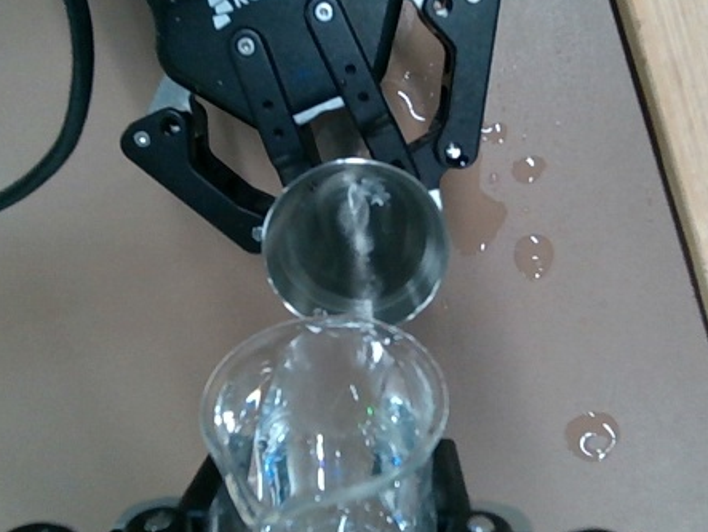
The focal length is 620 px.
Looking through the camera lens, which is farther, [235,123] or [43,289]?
[43,289]

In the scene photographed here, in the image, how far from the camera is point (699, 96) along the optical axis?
0.24 m

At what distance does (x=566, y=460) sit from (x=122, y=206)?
25.3 cm

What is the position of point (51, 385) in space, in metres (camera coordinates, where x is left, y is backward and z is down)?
(0.162, -0.339, 0.064)

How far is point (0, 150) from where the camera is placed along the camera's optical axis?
12.06 inches

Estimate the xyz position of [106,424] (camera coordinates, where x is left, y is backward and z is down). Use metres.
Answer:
(0.133, -0.340, 0.085)

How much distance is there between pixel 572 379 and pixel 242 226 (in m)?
0.19

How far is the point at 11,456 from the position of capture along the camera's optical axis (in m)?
0.35

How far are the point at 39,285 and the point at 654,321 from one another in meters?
0.30

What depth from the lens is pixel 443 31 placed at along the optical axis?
0.15m

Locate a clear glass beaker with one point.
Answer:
(323, 459)

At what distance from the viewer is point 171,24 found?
0.15 meters

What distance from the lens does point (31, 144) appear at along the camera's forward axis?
0.996ft

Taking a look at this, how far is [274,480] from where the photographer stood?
13.9 centimetres

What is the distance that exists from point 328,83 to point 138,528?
0.348 feet

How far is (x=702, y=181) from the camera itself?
24.6 centimetres

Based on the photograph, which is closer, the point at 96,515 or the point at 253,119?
the point at 253,119

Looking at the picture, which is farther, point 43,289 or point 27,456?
point 27,456
